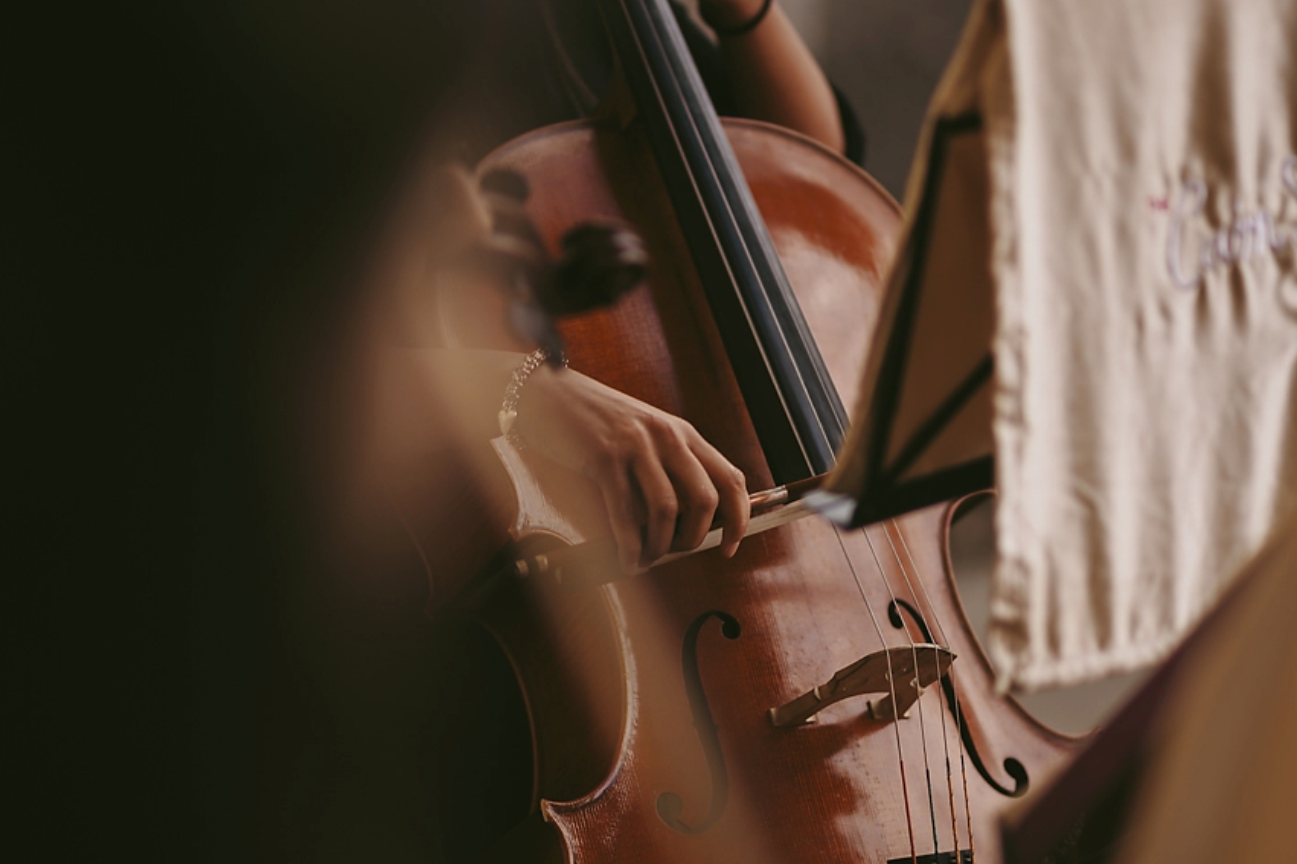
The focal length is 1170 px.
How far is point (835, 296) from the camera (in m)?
0.980
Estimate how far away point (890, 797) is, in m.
0.750
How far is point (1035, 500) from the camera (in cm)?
48.2
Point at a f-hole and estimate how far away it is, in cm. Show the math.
Location: (703, 730)
Endpoints: (694, 832), (712, 608)
Size in the image = √((712 - 694)² + (832 - 608)²) = 225 px
True size ≈ 14.2 cm
Depth = focal length × true size / size in the image = 1170 × 14.2 / 225 = 73.8 cm
